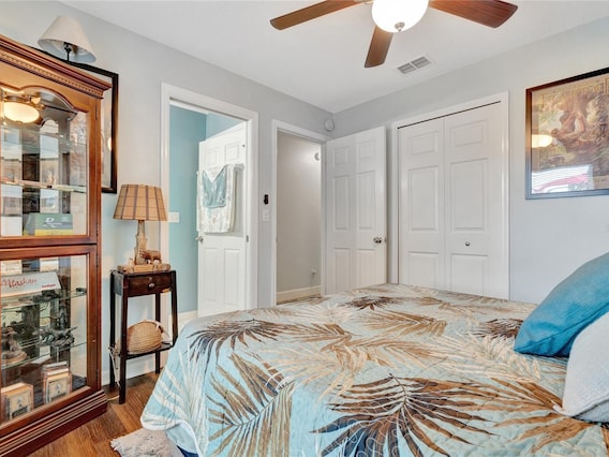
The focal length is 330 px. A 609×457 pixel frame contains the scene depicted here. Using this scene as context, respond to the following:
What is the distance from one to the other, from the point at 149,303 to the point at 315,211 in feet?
10.7

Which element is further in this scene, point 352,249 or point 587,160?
point 352,249

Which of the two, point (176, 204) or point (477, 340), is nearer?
point (477, 340)

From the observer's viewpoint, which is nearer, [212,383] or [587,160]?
[212,383]

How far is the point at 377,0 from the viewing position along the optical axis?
64.2 inches

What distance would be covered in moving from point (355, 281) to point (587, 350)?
2870 millimetres

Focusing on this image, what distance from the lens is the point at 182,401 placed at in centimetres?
122

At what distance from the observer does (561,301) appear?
98cm

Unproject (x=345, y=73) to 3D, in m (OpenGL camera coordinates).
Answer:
(0.38, 1.42, -3.04)

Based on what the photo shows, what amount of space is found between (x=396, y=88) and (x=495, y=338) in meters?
2.82

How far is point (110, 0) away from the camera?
6.73ft

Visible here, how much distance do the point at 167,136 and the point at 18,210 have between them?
121 centimetres

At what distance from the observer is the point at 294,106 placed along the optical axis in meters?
3.57

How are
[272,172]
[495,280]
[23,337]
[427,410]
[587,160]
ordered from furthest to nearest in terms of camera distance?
[272,172] > [495,280] > [587,160] > [23,337] > [427,410]

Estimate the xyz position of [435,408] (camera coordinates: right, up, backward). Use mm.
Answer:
(282, -386, -717)

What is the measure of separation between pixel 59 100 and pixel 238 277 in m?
2.01

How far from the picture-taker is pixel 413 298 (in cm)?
185

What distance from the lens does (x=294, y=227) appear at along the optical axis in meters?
5.05

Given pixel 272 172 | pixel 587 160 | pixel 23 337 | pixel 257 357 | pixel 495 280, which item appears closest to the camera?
pixel 257 357

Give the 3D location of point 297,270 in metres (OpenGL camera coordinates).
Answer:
(-0.11, -0.65, -5.08)

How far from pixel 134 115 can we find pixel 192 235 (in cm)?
182

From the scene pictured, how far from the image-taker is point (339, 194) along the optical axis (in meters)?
3.81

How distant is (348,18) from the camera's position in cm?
224
